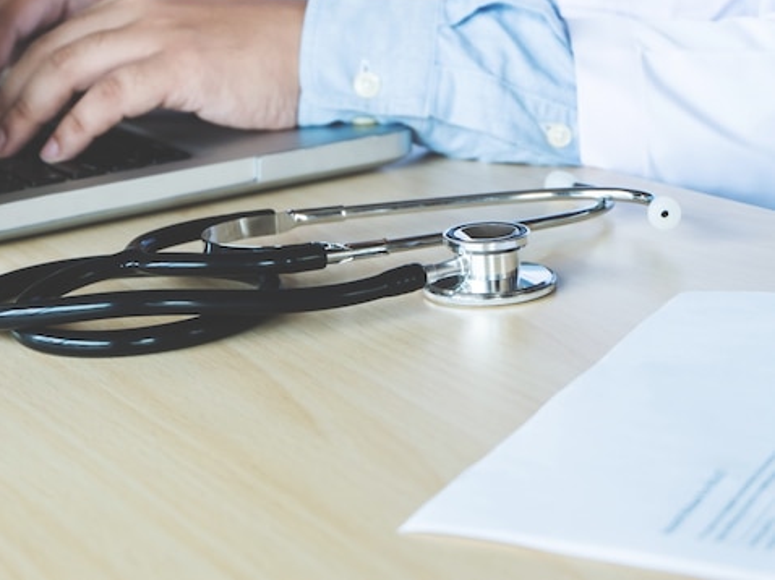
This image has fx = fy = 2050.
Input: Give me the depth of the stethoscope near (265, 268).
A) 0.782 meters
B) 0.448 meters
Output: A)
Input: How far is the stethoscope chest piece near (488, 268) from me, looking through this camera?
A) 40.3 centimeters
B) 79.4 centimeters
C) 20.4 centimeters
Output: B)
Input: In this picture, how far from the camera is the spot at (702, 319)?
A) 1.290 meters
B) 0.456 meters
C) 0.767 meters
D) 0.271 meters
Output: C)
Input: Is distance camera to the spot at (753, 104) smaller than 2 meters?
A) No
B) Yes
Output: B)
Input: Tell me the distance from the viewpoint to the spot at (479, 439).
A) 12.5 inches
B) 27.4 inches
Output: B)
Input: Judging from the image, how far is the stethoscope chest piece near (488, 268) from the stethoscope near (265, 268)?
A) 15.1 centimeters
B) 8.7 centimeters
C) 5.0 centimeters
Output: B)
